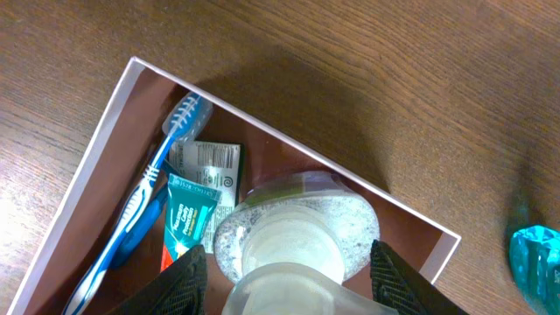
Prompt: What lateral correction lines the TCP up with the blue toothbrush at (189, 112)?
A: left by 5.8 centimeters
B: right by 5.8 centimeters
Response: A

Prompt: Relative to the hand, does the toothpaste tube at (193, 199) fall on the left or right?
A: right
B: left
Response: B

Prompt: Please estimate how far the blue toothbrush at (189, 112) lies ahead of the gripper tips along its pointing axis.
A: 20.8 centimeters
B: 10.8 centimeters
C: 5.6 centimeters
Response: B

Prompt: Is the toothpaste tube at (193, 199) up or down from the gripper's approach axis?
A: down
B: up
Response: A

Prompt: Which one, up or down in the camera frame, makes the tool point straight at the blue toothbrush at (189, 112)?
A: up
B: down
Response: A

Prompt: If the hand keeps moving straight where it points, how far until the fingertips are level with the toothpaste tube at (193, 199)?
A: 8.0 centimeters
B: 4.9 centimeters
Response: A

